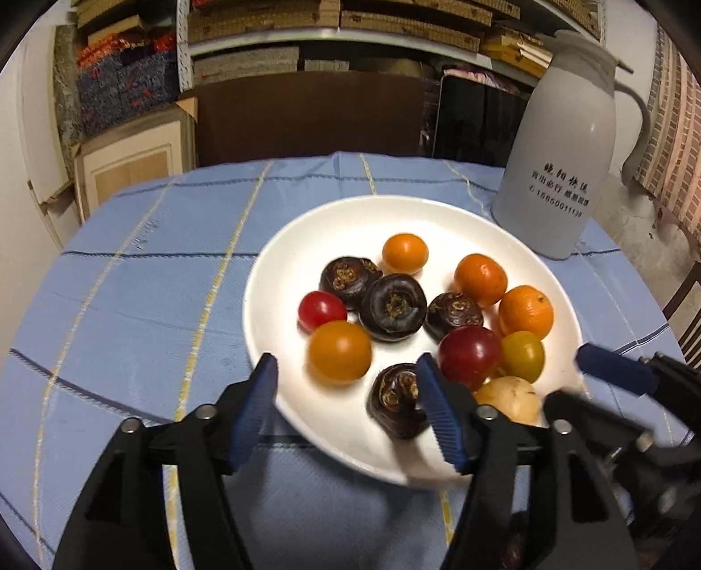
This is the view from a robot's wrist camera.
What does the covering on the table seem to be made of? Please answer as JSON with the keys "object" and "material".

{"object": "table covering", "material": "fabric"}

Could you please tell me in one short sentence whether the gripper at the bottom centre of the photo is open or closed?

The gripper is open, with a clear gap between its two fingers.

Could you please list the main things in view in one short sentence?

A plate of assorted small fruits and dark round items, a jug, a cloth-covered table, storage shelves and robot gripper parts are in view.

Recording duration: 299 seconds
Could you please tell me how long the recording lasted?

299 seconds

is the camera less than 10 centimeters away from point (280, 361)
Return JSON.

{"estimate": false}

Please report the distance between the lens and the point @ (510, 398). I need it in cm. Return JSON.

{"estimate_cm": 11.8}

